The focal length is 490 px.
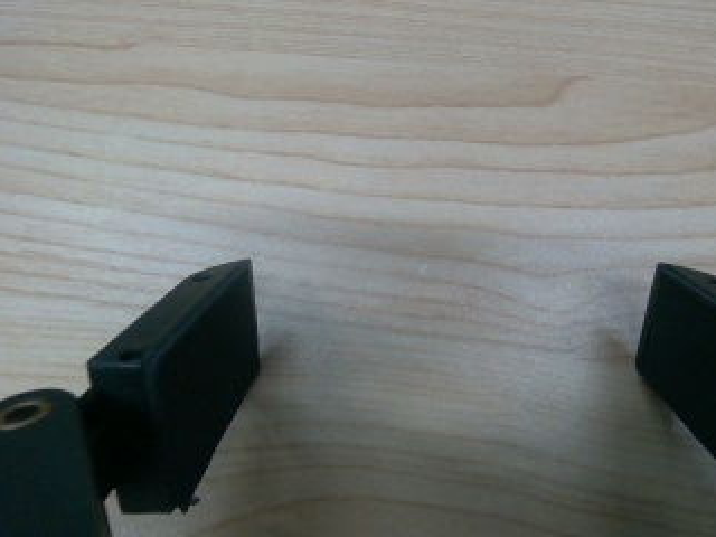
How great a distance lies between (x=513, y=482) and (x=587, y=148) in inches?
3.84

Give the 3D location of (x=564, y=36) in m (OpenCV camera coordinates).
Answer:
(0.069, -0.077, 0.155)

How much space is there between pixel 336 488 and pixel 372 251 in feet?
0.203

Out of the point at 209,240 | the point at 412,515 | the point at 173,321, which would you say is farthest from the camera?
the point at 209,240

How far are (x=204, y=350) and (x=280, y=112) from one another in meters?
0.097

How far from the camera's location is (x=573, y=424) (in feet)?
0.389

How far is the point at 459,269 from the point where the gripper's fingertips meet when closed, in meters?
0.025

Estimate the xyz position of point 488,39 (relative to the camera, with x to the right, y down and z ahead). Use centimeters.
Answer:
(4.3, -7.6, 15.7)

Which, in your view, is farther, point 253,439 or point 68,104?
point 68,104

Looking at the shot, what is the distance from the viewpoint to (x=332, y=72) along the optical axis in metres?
0.157

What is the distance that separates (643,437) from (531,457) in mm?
29

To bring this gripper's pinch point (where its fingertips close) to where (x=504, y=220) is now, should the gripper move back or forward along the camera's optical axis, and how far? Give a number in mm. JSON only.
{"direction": "forward", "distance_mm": 25}

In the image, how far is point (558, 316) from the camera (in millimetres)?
127

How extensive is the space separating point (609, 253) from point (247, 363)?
0.101 m

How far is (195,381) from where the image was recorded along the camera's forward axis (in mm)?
76

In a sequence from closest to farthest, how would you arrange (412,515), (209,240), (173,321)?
1. (173,321)
2. (412,515)
3. (209,240)

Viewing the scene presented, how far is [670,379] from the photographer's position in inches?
3.43

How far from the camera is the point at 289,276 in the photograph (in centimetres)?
13.7

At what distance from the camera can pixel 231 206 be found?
0.475 ft

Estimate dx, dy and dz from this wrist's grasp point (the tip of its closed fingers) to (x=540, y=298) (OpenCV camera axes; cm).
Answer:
(3.1, 0.2, 1.8)

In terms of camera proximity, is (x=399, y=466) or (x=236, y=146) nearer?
(x=399, y=466)

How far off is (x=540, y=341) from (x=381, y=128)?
7.8cm

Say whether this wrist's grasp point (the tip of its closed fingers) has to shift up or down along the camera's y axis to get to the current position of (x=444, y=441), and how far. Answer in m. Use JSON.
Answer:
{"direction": "down", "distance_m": 0.037}

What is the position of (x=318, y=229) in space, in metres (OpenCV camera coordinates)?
(-0.011, -0.011, 0.140)

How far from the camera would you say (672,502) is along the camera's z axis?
111 millimetres

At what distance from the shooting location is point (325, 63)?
159 millimetres

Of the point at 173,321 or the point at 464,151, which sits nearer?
the point at 173,321
